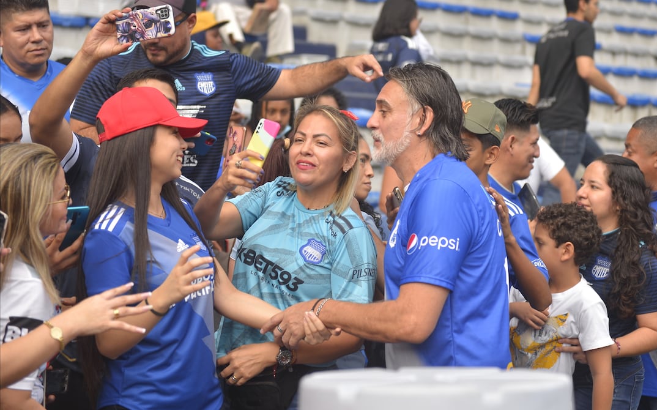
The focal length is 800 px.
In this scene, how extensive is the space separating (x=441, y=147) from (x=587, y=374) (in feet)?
5.28

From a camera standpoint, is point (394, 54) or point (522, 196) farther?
point (394, 54)

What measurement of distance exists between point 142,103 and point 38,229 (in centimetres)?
61

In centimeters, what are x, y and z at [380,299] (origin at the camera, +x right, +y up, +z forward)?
(24, -44, 374)

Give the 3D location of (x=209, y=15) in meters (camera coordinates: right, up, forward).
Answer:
(-1.04, 1.65, 6.93)

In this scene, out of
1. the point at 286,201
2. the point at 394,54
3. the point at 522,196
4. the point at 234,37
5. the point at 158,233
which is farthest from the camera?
the point at 234,37

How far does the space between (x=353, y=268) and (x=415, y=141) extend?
579 mm

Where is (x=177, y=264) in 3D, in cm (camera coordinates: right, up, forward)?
(-47, -18, 246)

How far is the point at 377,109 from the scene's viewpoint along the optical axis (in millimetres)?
3088

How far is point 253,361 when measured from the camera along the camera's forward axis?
3150mm

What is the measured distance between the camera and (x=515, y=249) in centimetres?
322

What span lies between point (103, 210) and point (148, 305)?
17.6 inches

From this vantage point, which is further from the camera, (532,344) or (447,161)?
(532,344)

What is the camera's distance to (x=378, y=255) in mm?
3488

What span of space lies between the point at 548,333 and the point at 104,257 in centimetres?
210

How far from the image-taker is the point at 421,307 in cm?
256

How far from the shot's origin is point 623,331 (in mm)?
3979

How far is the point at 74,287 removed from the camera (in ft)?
10.6

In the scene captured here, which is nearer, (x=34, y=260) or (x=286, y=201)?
(x=34, y=260)

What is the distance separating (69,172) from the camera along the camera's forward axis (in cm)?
338

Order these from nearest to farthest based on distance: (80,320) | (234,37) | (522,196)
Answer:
(80,320) < (522,196) < (234,37)

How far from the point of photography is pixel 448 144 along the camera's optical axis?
2963 millimetres

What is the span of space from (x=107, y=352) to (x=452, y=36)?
9883mm
